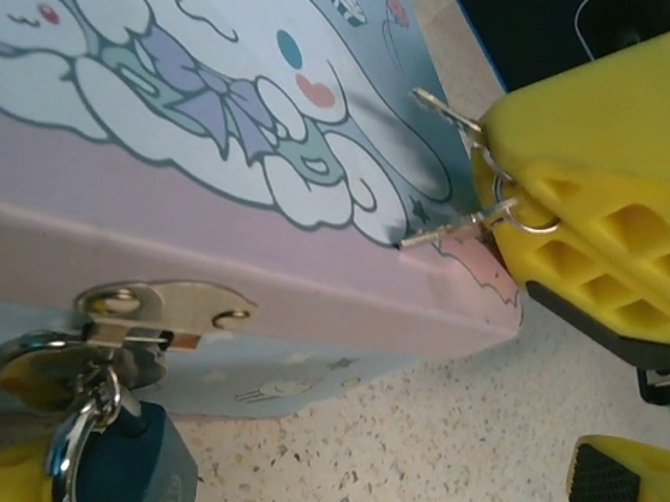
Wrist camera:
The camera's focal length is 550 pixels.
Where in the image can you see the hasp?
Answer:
(150, 317)
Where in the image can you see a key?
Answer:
(421, 239)
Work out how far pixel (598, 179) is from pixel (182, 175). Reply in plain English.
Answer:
Measured in 3D, the distance from pixel (598, 179) to pixel (182, 175) is 6.8cm.
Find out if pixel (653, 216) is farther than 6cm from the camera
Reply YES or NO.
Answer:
YES
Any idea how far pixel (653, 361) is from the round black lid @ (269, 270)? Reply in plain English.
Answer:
I don't see any round black lid in this image.
